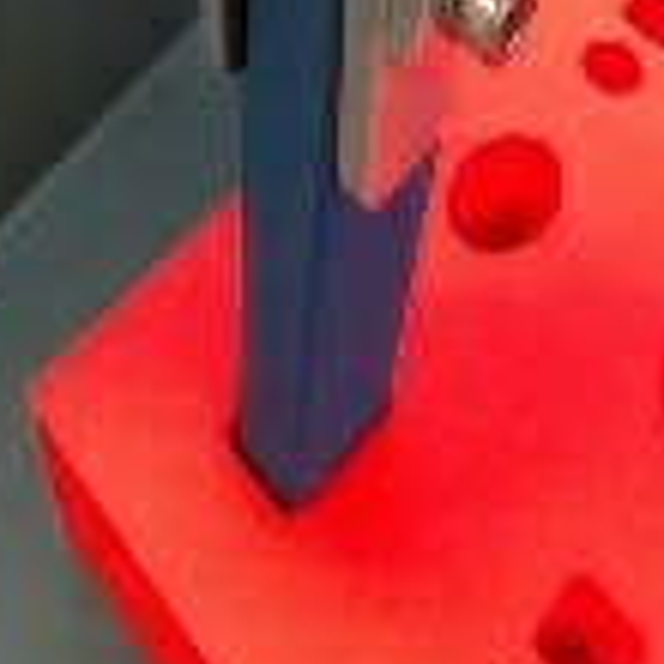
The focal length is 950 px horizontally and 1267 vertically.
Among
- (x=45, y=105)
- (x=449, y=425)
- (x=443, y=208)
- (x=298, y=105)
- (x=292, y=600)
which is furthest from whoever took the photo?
(x=45, y=105)

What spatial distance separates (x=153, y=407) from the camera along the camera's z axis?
0.218 meters

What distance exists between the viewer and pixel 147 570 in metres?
0.200

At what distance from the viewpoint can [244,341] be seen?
7.44 inches

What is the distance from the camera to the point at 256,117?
152 mm

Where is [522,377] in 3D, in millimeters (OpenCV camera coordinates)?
(45, 8, 227)

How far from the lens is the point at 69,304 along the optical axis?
11.33 inches

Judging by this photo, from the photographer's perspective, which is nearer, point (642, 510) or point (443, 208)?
point (642, 510)

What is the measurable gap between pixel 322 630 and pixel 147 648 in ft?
0.191

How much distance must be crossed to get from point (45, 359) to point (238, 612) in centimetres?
11.1

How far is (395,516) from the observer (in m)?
0.209

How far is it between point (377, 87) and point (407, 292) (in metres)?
0.067

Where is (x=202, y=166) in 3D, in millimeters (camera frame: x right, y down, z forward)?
(-44, -42, 316)

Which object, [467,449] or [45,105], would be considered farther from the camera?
[45,105]

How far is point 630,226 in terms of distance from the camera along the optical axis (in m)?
0.249

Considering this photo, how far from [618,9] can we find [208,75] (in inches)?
5.51

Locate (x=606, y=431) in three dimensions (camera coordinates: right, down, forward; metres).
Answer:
(0.063, 0.017, 0.222)

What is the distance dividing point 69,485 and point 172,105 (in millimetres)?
137

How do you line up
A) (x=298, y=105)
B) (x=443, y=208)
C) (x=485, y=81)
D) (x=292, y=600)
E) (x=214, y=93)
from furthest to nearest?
(x=214, y=93) > (x=485, y=81) > (x=443, y=208) > (x=292, y=600) > (x=298, y=105)

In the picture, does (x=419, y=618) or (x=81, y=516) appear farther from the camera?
(x=81, y=516)

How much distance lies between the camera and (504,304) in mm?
236

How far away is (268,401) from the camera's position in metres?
0.193

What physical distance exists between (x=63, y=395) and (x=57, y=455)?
0.011 meters
